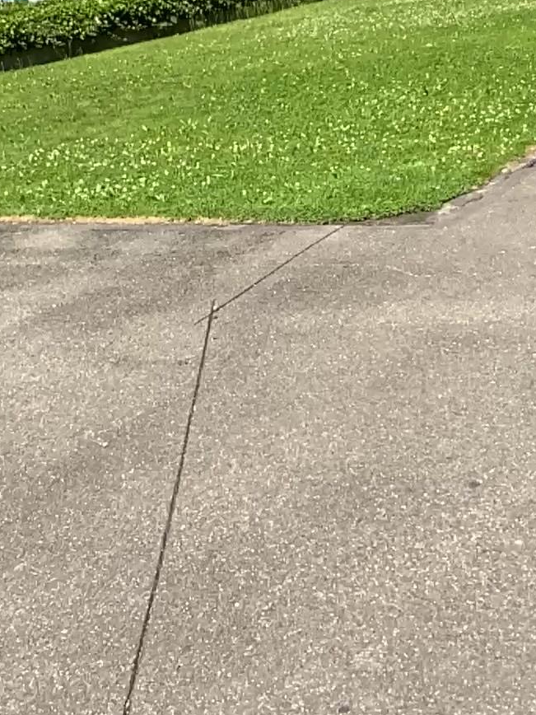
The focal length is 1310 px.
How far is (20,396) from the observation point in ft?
14.5

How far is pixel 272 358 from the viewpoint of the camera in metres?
4.52

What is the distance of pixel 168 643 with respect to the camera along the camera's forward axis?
279 cm

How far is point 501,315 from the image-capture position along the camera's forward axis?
4723 mm

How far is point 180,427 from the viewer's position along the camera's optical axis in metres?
3.97

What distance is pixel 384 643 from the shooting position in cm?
271

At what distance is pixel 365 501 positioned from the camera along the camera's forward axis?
335cm

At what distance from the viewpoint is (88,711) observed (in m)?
2.58

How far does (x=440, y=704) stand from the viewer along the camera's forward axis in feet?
8.16

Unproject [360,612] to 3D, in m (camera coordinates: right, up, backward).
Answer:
(0.19, -0.54, -2.83)
